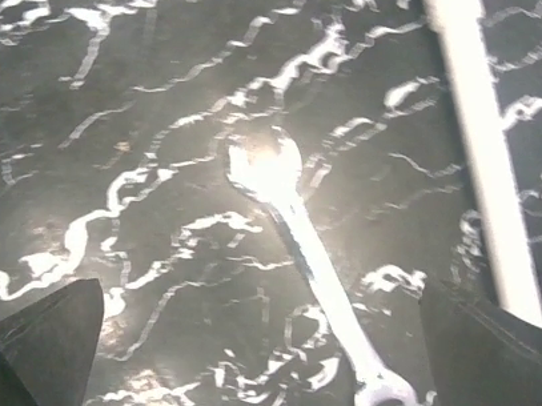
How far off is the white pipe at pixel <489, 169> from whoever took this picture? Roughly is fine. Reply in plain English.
Somewhere near 0.38 m.
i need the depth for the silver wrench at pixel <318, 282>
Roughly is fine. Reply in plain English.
It's roughly 0.38 m from the lens.
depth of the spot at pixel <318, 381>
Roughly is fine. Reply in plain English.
About 0.39 m.
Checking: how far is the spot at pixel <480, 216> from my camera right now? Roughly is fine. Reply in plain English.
That's 0.40 m.
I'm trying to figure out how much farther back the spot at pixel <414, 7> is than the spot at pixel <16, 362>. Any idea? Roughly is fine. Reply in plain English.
Around 0.29 m deeper.
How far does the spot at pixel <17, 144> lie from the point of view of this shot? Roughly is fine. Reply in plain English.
Roughly 0.37 m from the viewpoint.
